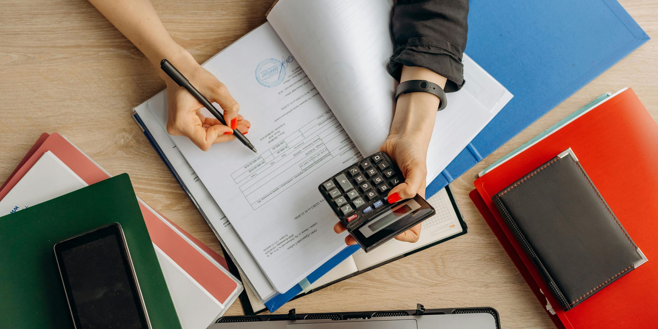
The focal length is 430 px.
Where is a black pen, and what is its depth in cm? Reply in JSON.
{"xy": [200, 99], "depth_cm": 47.3}
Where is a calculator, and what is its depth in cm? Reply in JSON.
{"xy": [372, 202], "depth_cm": 46.7}
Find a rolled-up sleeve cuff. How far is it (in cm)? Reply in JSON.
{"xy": [430, 60], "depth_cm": 50.6}
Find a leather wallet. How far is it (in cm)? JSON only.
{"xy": [568, 230], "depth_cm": 49.2}
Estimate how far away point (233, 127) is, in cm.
48.2
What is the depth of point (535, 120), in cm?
55.4
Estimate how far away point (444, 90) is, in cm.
52.7
